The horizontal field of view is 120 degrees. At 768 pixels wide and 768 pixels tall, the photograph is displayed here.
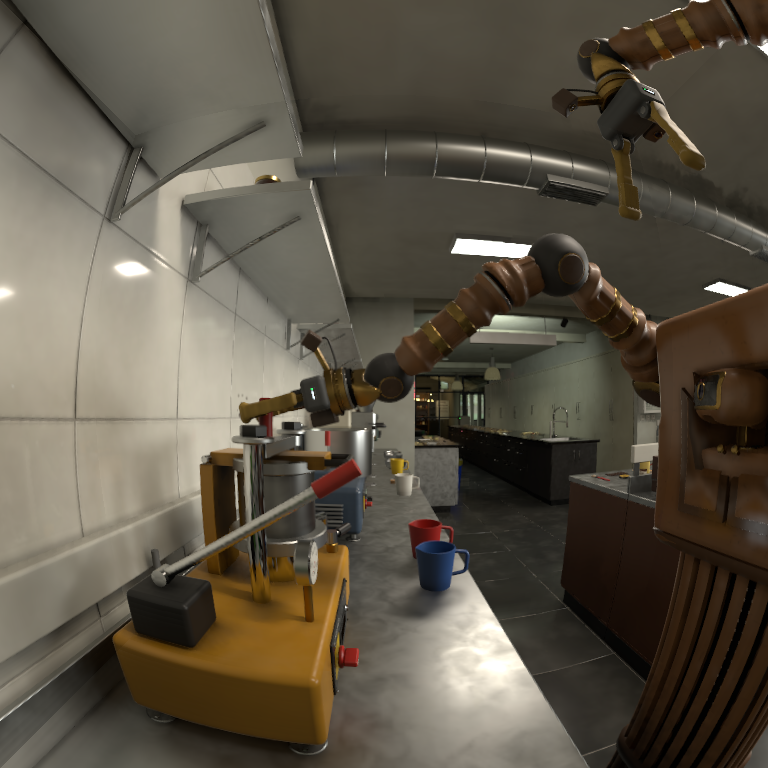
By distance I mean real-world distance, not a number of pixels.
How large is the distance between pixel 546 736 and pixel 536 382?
912.0 centimetres

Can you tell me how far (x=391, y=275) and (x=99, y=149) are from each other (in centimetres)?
375.5

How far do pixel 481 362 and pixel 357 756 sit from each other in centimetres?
1102.3

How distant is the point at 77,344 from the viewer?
1.257 feet

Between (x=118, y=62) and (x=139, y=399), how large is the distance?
533 millimetres

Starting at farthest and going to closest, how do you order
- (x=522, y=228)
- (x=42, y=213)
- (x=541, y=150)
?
(x=522, y=228), (x=541, y=150), (x=42, y=213)

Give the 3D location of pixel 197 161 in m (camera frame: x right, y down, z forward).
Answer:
(-0.273, -0.326, 0.422)

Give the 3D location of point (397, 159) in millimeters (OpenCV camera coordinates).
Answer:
(66, -1099, 1572)

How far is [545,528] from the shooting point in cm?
367.6

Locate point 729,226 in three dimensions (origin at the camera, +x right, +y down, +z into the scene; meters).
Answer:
(2.429, -1.107, 1.598)

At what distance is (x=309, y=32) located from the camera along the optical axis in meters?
0.998

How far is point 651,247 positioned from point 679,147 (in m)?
3.538

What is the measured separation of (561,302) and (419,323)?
7.935 ft

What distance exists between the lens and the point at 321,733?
0.926ft

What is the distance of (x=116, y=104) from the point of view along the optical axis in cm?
31.7

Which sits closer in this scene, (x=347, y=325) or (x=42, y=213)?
(x=42, y=213)

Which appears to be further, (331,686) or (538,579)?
(538,579)

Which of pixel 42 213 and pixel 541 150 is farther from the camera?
pixel 541 150

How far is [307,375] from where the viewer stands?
2170 millimetres

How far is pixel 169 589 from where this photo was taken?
1.110ft

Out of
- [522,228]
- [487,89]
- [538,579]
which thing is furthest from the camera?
[522,228]

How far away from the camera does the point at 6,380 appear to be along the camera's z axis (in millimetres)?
256

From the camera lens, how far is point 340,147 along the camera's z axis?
1.529 metres
